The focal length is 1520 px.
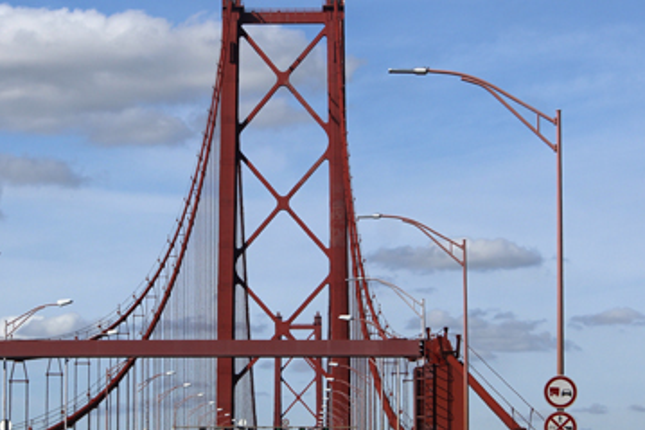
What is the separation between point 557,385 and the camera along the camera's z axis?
28.1 meters

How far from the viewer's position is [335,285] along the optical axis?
78.2 metres

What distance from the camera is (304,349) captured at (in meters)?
77.2

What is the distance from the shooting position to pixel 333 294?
258 feet

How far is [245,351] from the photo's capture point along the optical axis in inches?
2960

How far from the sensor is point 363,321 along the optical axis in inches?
3147

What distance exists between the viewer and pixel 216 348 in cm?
7541

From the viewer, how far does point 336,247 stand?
261 ft

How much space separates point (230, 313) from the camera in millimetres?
75856
